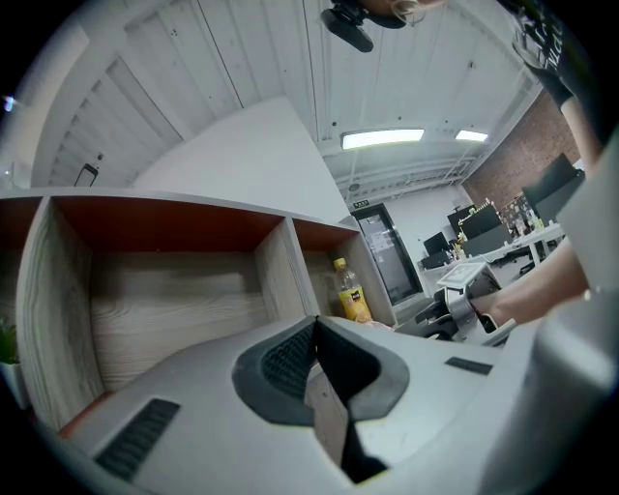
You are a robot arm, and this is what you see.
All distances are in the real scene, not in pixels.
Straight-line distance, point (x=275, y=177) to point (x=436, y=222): 4.13 m.
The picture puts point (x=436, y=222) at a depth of 3.04 m.
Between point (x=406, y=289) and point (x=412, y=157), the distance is 2.77 m.
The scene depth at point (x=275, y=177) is 0.68 m.
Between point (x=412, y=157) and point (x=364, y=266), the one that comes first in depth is point (x=364, y=266).
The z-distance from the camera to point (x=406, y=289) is 2.85 m.
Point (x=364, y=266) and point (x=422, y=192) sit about 4.40 m from each other.
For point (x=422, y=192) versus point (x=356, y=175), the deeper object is point (x=422, y=192).
